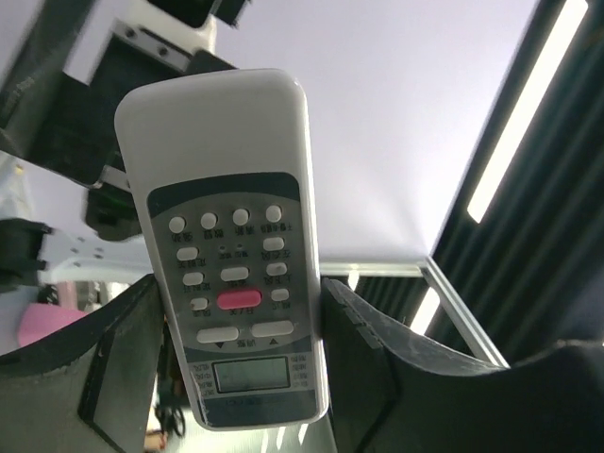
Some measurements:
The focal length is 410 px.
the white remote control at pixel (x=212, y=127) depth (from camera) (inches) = 4.2
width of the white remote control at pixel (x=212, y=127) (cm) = 4.9
